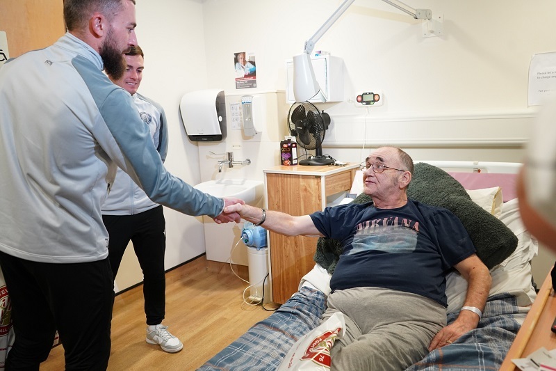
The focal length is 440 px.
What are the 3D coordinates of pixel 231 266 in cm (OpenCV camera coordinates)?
(-40, 69, 374)

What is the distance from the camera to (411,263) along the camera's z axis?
1785mm

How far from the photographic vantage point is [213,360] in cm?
155

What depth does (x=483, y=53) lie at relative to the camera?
2.73 meters

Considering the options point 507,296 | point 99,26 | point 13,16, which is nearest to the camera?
point 99,26

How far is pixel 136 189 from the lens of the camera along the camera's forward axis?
2.32 m

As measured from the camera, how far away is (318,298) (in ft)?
6.61

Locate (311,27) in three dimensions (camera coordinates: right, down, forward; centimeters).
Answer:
(25, -120, 331)

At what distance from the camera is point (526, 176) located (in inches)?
14.1

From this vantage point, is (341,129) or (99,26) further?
(341,129)

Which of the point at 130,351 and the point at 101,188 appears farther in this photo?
the point at 130,351

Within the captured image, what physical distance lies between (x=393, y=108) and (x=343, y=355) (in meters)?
2.07

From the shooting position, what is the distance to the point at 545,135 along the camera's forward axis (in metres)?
0.34

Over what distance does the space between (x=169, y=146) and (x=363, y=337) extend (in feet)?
8.27

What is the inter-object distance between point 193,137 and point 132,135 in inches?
94.4

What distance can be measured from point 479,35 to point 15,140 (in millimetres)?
2617

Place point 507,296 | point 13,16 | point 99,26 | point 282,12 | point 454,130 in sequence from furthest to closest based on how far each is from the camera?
point 282,12
point 454,130
point 13,16
point 507,296
point 99,26

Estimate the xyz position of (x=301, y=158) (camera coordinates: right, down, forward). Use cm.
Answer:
(19, -22, 348)

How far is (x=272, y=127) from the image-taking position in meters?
3.38

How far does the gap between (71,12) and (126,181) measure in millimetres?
1023

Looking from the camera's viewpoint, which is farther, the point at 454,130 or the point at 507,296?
the point at 454,130

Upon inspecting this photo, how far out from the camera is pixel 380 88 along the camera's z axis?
311 cm

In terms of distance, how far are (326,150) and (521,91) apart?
1.36 metres
